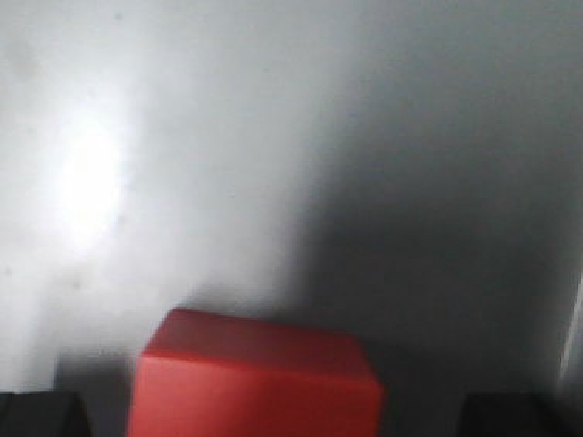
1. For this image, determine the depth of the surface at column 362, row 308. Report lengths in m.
Maybe 0.145 metres.
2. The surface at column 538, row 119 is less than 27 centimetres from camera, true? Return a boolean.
True
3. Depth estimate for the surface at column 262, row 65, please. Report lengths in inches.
Somewhere near 5.7 inches.
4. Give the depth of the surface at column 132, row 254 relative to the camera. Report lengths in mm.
It's 146 millimetres away.
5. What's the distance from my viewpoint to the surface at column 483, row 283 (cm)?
Close to 14.5 centimetres.
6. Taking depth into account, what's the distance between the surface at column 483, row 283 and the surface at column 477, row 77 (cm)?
Roughly 3.8 centimetres in a straight line.
